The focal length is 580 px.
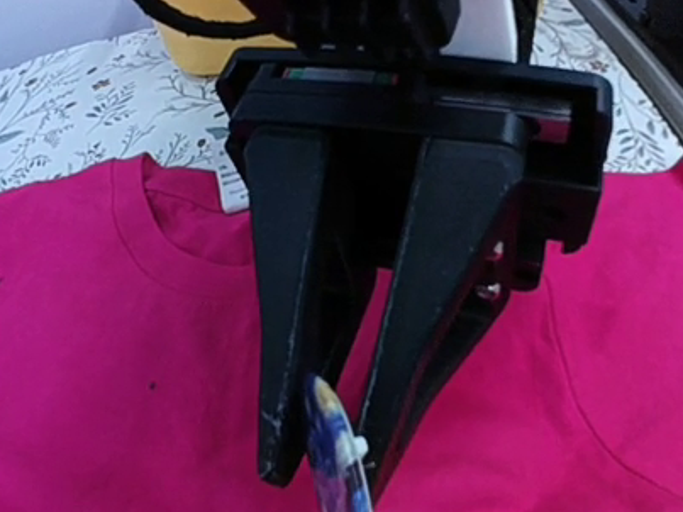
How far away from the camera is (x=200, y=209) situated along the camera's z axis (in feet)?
0.949

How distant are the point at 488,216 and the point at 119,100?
368 millimetres

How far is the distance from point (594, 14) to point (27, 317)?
0.436m

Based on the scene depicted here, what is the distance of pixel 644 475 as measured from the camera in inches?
6.39

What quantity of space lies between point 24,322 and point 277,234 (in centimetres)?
20.1

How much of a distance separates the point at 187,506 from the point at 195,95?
0.287 m

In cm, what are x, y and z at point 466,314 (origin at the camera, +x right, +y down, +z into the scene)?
(3.4, 1.6, 15.2)

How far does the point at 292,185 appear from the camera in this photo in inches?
4.88

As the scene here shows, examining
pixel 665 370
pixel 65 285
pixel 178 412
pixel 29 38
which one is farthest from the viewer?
pixel 29 38

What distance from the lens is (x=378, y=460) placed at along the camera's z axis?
108 millimetres

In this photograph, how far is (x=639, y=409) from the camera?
179 millimetres

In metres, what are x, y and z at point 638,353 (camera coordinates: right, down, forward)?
(0.111, 0.037, 0.195)

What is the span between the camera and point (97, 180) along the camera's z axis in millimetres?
319

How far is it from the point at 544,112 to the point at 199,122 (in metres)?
0.282

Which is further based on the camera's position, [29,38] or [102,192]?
[29,38]

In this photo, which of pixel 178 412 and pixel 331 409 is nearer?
pixel 331 409

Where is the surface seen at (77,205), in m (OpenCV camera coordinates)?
(-0.152, -0.028, 0.307)

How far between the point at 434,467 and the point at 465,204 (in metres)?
0.105

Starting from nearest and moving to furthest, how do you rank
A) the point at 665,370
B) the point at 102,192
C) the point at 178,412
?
the point at 665,370 < the point at 178,412 < the point at 102,192

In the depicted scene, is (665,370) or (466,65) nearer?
(466,65)

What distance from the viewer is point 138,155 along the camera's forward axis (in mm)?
331

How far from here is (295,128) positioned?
0.129m

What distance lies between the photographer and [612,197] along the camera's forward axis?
25.2cm
